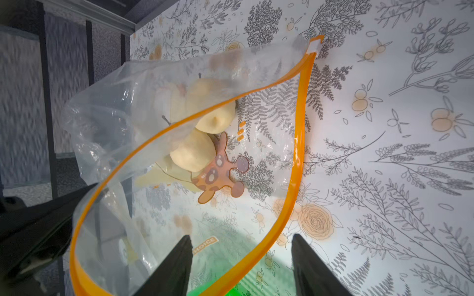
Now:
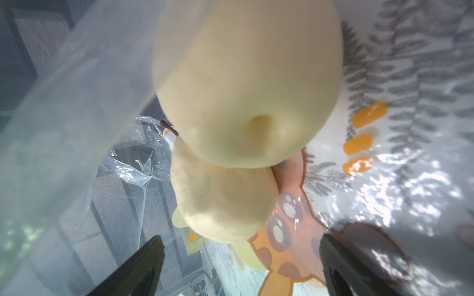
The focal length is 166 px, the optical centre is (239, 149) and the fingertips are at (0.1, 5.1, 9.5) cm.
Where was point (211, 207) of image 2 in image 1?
[192, 149]
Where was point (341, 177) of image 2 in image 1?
[237, 141]
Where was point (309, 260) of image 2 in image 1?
[224, 179]
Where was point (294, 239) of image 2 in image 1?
[219, 174]
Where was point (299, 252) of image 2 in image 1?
[220, 178]
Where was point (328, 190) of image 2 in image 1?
[234, 146]
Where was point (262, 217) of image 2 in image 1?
[209, 159]
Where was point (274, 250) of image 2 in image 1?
[208, 184]
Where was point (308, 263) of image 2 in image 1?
[223, 181]
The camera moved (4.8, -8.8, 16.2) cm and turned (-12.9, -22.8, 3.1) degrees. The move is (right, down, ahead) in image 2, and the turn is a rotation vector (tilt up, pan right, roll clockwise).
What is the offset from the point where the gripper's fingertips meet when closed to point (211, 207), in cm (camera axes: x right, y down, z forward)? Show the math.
Same point in image 1: (192, 149)
Lens distortion: small
Without the rotation = (192, 149) rotated by (12.9, 22.8, -3.1) degrees = (258, 112)
Disparity in y = 112 − 207 = -95 px
Pixels from centre = 112 − 149 = -37 px
Depth = (focal length × move down − pixels from centre × move ahead) ÷ disparity = (166 × (-8.8) − (-37) × 16.2) ÷ (-95) = (-1460.8 − (-599.4)) ÷ (-95) = -861.4 ÷ (-95) = 9.1 cm
Right of the camera ≈ -1.5 cm
Down from the camera ≈ 3.0 cm
From the fingertips = (right, down, depth) − fingertips = (-1.5, 3.0, 9.1) − (0.1, 5.1, 9.5) = (-1.6, -2.1, -0.4) cm
Between the fingers? no
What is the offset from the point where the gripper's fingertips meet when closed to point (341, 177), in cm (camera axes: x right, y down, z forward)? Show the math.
Same point in image 1: (237, 141)
Lens distortion: small
Without the rotation = (237, 141) rotated by (12.9, 22.8, -3.1) degrees = (306, 98)
Disparity in y = 98 − 177 = -79 px
Pixels from centre = 98 − 149 = -51 px
Depth = (focal length × move down − pixels from centre × move ahead) ÷ disparity = (166 × (-8.8) − (-51) × 16.2) ÷ (-79) = (-1460.8 − (-826.2)) ÷ (-79) = -634.6 ÷ (-79) = 8.0 cm
Right of the camera = (x − centre x) × depth ÷ focal length = (341 − 239) × 8.0 ÷ 166 = 4.9 cm
Down from the camera = (y − centre y) × depth ÷ focal length = (177 − 149) × 8.0 ÷ 166 = 1.3 cm
From the fingertips = (right, down, depth) − fingertips = (4.9, 1.3, 8.0) − (0.1, 5.1, 9.5) = (4.8, -3.8, -1.5) cm
Between the fingers? no
